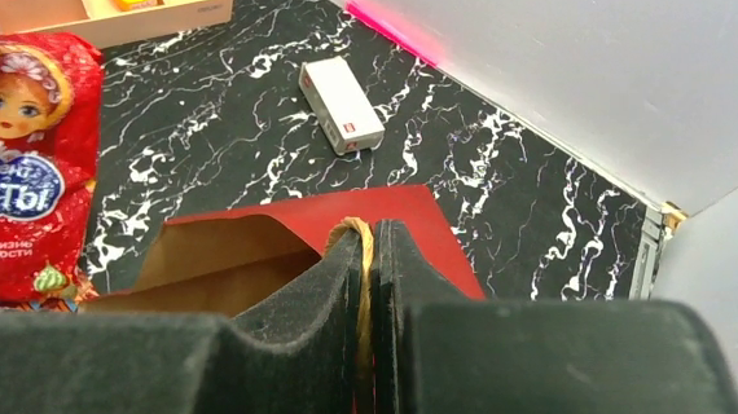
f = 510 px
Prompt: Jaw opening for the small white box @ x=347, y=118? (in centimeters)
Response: around 6.1 centimeters

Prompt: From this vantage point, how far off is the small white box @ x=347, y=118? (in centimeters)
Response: around 57.5 centimeters

